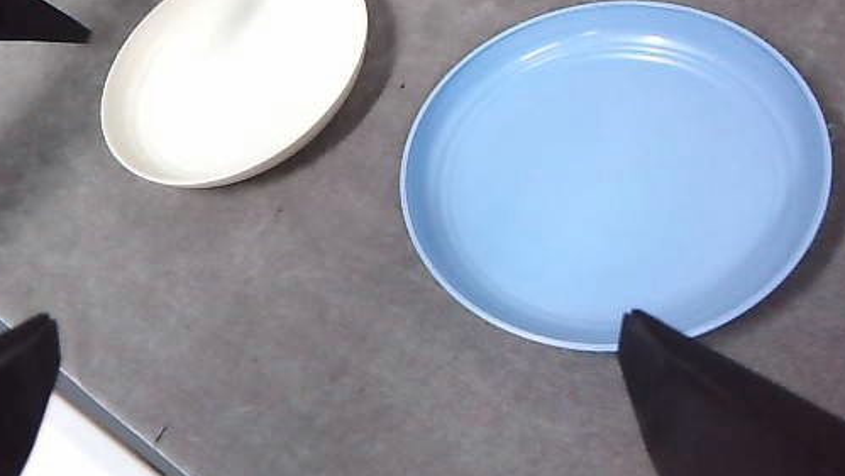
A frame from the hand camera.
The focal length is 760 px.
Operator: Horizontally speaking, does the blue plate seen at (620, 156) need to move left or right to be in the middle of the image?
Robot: left
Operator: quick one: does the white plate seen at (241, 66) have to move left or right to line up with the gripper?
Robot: right
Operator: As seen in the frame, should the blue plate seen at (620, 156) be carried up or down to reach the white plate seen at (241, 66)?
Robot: up
